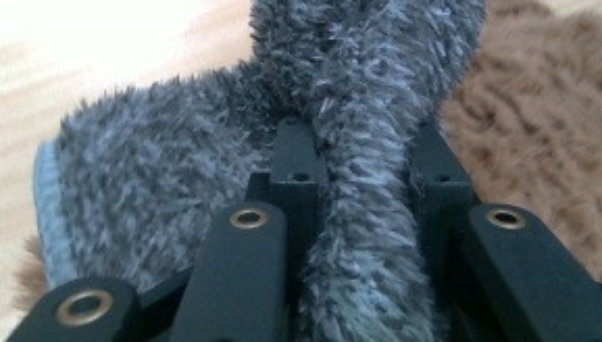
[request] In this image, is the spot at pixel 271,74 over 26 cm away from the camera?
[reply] No
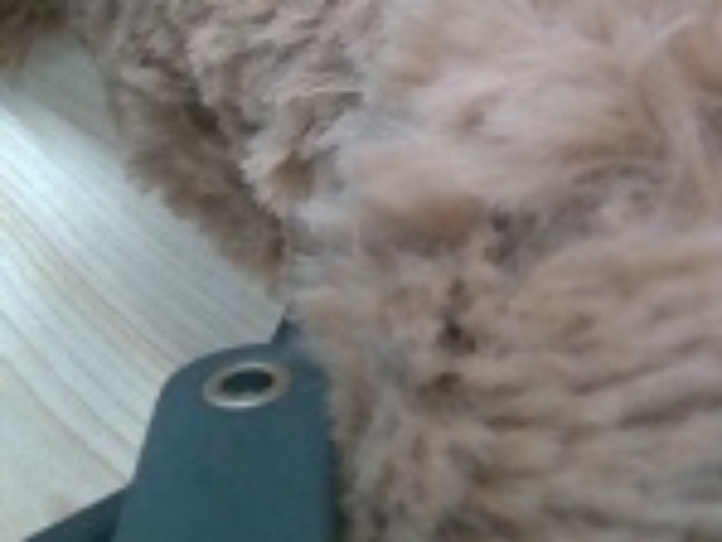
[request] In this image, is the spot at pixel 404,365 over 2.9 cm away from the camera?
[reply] Yes
